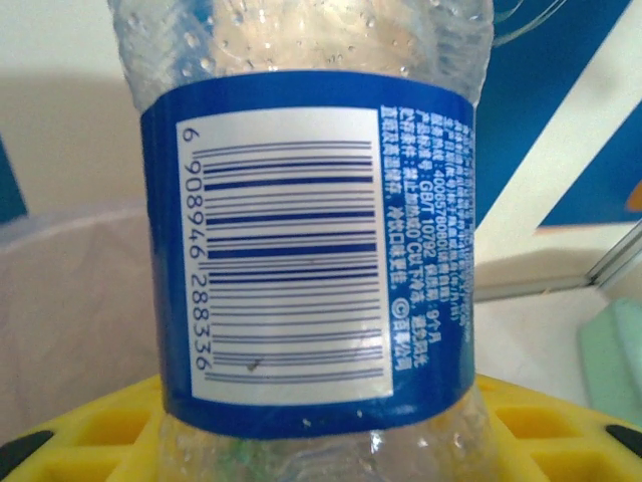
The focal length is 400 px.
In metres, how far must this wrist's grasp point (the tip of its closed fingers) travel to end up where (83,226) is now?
0.176

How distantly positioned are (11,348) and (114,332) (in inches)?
2.53

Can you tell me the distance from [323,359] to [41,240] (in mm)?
201

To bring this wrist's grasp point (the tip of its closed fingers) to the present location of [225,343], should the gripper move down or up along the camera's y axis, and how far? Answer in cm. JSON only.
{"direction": "up", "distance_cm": 2.1}

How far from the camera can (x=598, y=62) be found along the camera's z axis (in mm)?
420

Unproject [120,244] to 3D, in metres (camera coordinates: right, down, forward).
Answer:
(-0.116, 0.002, 0.227)

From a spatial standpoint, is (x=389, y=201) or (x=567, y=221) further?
(x=567, y=221)

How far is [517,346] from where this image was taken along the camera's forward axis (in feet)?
1.995

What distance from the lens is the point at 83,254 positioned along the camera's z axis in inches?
8.52

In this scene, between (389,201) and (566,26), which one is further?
(566,26)

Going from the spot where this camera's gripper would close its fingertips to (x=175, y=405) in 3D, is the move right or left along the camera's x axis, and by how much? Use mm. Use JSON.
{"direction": "left", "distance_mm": 24}

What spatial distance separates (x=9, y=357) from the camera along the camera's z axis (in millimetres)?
211

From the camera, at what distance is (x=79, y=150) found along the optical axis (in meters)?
0.321

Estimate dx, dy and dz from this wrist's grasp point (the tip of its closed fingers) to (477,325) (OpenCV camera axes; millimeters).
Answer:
(246, 100, 529)

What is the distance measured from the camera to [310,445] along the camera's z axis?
51mm

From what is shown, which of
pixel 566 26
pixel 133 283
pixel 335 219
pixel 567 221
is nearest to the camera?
pixel 335 219

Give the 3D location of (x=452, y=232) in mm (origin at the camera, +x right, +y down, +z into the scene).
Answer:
(20, -1, 60)

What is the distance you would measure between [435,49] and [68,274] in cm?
22.7

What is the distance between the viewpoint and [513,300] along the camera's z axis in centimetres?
68.1

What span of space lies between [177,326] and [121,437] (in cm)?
2.6

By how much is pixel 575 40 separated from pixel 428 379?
1.525 feet

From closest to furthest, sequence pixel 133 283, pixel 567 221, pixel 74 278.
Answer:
pixel 74 278 → pixel 133 283 → pixel 567 221

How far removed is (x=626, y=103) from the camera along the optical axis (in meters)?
0.480

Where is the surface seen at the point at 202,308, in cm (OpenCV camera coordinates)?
(-1.7, 0.9, 5.5)

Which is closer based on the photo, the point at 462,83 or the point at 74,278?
the point at 462,83

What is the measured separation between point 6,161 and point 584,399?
741mm

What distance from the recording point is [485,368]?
22.31 inches
